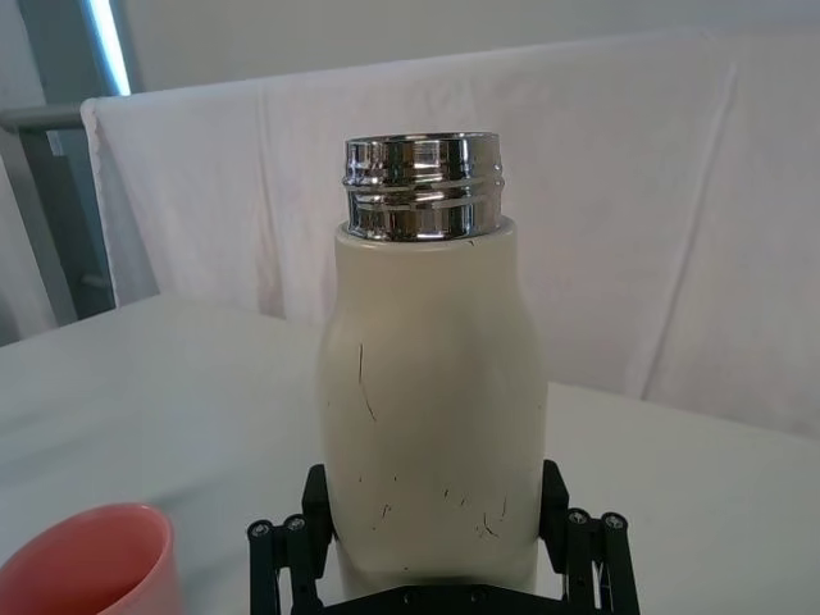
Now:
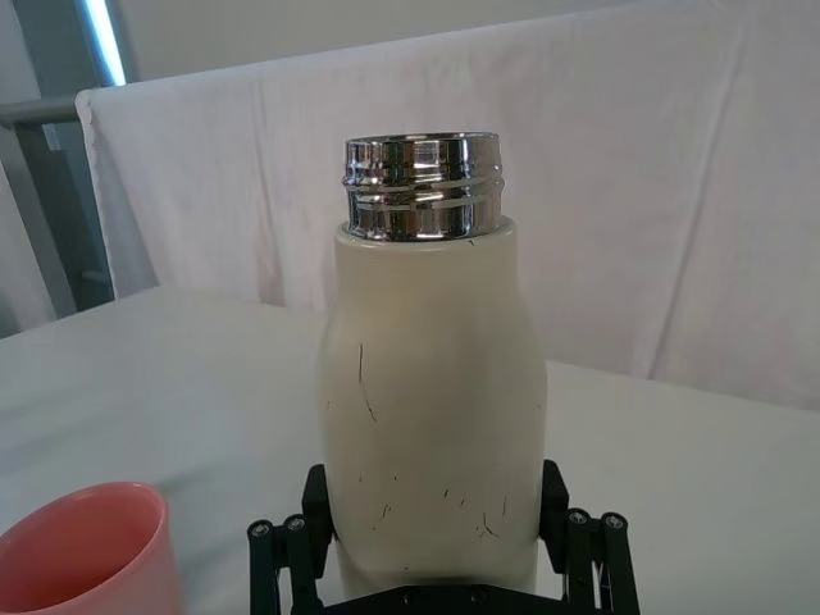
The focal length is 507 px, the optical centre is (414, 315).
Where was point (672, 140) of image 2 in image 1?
[669, 166]
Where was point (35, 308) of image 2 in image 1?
[35, 312]
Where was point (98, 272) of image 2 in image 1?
[98, 277]
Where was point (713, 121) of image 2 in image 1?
[709, 149]
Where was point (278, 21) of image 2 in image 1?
[283, 33]
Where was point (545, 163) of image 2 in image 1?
[544, 184]
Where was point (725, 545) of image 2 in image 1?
[715, 570]
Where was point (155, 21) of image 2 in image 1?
[161, 30]
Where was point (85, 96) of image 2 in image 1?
[90, 105]
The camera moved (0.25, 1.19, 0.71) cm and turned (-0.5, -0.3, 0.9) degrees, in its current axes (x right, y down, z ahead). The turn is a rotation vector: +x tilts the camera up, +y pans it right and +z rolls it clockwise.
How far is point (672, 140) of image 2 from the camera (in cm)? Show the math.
In image 1: (669, 166)
Lens distortion: small
Without the rotation = (669, 166) rotated by (0.5, 0.3, -0.9) degrees = (671, 157)
Parallax in y = 157 - 140 = 17 px
Pixels from centre = 157 - 315 = -158 px
Depth = (focal length × move down - pixels from centre × move ahead) / parallax = (507 × 1.19 - (-158) × 0.71) / 17 = (603.33 - (-112.18)) / 17 = 715.51 / 17 = 42.1 cm
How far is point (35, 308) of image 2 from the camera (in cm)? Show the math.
In image 1: (35, 312)
Lens distortion: small
Without the rotation = (35, 312) rotated by (0.5, 0.3, -0.9) degrees = (39, 314)
Parallax in y = 314 - 308 = 6 px, too small to triangulate
Depth by eye ≈ 111.9 cm
